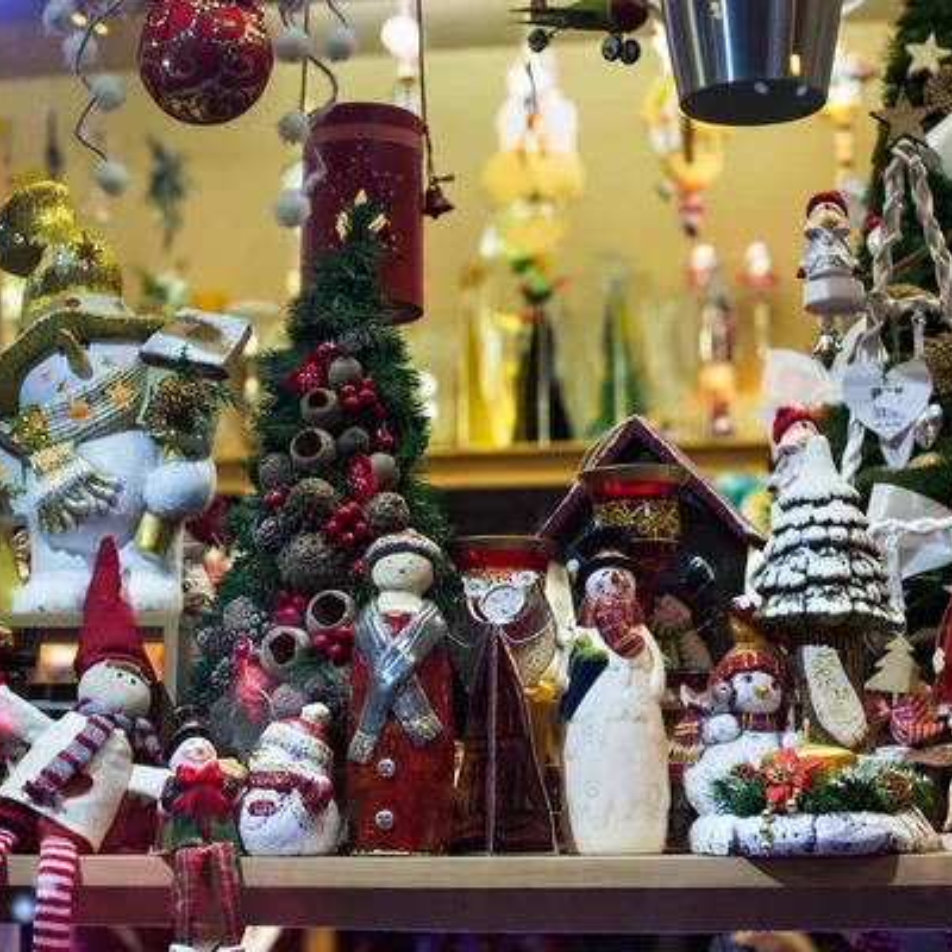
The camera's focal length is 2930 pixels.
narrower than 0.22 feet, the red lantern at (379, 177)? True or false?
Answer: false
